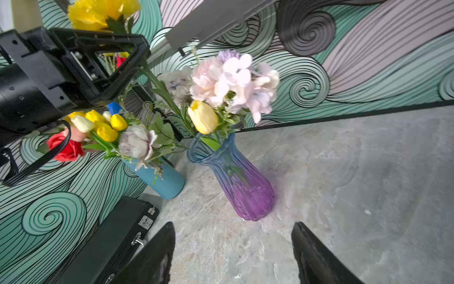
With respect to the fingers, the purple vase at (248, 189) is located on the right.
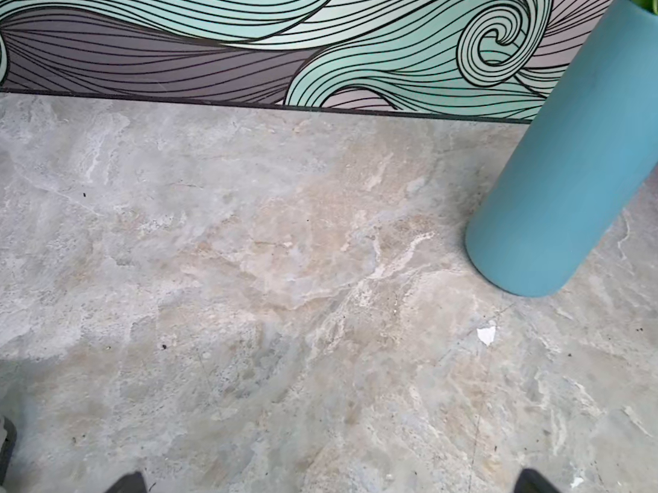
With respect to the fingers, the blue vase at (647, 64) is located on the right.
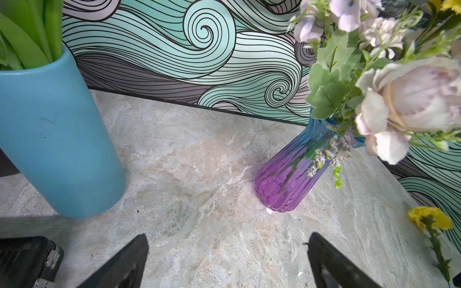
With respect to the fingers, the smooth blue vase at (56, 143) is located on the left.
